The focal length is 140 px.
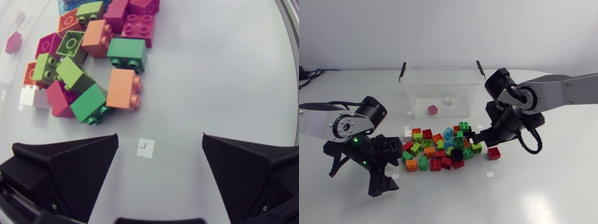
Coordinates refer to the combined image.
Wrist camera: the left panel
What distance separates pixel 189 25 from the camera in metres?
0.14

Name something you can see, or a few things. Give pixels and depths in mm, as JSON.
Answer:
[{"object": "small white marker", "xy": [145, 147], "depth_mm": 136}, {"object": "green brick", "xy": [88, 105], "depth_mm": 110}, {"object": "orange brick", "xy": [123, 87], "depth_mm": 109}]

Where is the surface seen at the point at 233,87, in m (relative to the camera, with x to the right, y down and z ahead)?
(0.092, -0.027, 0.134)

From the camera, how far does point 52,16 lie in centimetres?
15.9

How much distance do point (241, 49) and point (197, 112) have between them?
0.336ft

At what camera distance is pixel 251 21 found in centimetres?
13.8

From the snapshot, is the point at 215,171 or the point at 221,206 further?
the point at 221,206

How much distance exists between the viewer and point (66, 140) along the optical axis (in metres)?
0.14

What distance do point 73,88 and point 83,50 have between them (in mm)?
51

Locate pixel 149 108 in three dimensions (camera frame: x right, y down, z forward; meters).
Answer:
(0.000, -0.003, 0.138)

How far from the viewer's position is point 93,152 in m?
0.07

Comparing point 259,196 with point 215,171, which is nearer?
point 259,196

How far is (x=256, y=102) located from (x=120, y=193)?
0.18m

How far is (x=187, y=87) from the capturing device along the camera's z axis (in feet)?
0.45

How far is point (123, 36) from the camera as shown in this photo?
126mm

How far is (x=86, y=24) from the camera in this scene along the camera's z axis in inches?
5.32

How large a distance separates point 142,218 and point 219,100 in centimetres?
15.9
